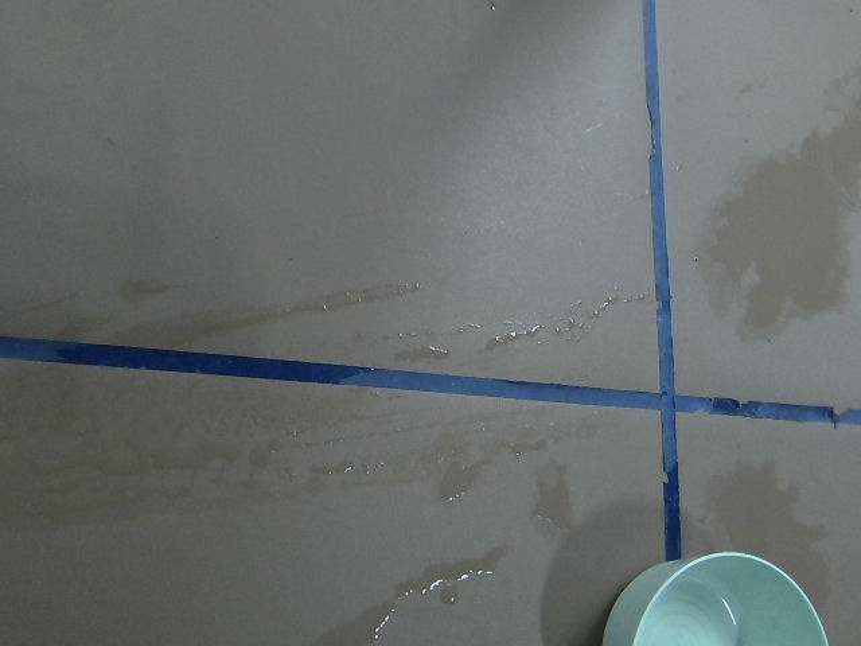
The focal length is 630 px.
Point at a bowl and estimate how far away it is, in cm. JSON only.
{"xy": [728, 598], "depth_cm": 34.8}
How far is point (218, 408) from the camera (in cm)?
30.2
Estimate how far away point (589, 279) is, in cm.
37.4
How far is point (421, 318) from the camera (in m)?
0.340
